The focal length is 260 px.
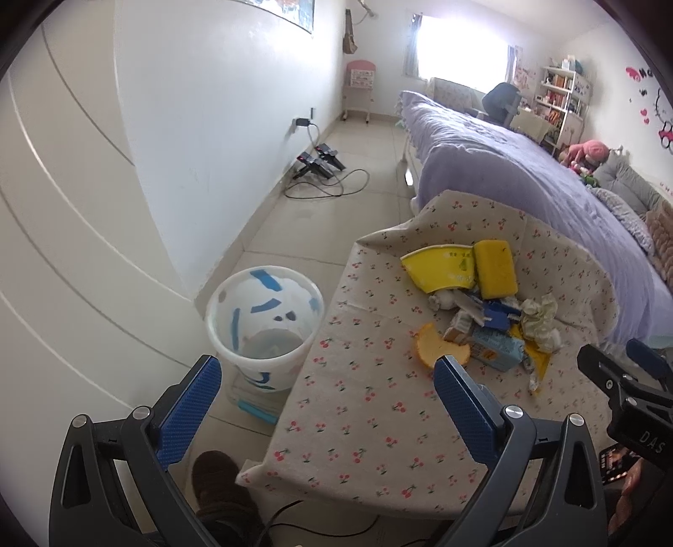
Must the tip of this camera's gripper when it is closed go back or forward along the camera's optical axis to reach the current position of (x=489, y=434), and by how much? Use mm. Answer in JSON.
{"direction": "back", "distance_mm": 74}

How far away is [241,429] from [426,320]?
47.2 cm

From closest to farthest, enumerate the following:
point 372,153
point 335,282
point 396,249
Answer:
point 396,249 → point 335,282 → point 372,153

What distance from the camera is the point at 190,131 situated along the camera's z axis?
0.478 m

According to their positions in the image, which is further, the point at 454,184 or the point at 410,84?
the point at 410,84

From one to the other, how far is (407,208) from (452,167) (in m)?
0.846

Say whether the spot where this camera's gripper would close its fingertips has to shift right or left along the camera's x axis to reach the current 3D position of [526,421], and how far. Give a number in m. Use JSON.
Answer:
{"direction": "right", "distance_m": 0.061}

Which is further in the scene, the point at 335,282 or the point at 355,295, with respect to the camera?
the point at 335,282

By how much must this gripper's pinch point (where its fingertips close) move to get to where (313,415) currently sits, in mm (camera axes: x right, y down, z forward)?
(-17, 116, 135)

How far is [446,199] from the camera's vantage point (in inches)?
14.73

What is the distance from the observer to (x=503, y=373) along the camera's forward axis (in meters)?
0.300

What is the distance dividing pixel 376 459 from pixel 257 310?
352mm

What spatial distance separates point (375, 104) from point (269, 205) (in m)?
2.342

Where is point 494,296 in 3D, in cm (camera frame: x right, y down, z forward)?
(23.6, 2.0, 31.6)

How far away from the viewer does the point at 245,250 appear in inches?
35.88

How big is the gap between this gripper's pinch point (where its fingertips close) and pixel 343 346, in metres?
0.206

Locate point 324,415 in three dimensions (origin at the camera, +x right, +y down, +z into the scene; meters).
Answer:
(-0.005, 0.150, 0.267)

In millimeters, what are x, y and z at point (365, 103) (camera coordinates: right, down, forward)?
(417, -2072, 2435)

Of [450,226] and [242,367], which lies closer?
[242,367]

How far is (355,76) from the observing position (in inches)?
86.19

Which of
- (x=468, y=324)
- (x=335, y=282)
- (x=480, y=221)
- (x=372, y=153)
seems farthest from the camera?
(x=372, y=153)

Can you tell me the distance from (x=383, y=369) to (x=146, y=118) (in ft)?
1.976

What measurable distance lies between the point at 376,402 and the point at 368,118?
3042 millimetres

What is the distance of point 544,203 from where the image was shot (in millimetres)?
319

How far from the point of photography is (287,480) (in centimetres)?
21.4

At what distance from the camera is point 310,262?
0.890 m

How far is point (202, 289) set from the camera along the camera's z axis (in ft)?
2.230
